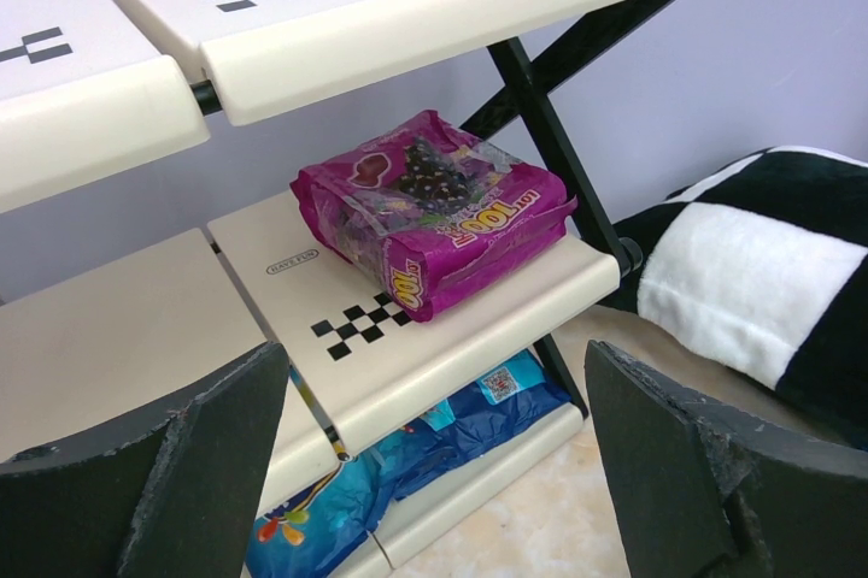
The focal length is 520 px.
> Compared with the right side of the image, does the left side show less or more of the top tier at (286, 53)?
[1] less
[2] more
2
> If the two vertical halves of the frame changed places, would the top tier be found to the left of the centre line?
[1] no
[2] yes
1
